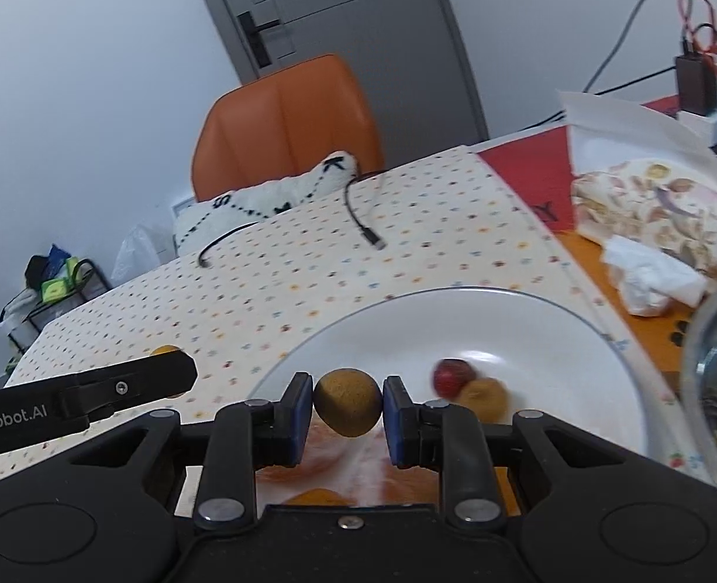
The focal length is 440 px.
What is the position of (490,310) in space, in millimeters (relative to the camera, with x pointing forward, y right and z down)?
(242, 75, 11)

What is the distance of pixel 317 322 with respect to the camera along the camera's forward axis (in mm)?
349

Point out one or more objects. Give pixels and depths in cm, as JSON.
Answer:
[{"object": "tan fruit", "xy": [483, 398], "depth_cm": 20.2}, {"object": "floral bag", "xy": [660, 209], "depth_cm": 22.7}, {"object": "red fruit", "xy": [452, 378], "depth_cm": 22.2}]

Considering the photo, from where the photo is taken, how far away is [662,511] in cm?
4.7

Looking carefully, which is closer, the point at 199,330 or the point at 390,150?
the point at 199,330

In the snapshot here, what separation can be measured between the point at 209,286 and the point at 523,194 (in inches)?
13.84

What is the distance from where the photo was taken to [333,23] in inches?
56.80

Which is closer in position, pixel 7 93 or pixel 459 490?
pixel 459 490

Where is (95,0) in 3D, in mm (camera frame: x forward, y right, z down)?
(1221, -1059, -1165)

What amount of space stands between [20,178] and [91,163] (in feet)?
1.386

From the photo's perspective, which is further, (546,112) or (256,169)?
(546,112)

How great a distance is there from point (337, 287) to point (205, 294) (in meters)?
0.174

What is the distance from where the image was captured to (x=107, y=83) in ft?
4.668

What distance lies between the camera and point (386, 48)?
4.997 ft

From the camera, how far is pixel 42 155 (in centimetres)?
150.7

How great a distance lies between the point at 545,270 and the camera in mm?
293

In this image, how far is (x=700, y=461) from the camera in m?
0.143

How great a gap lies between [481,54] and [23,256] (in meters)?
2.298
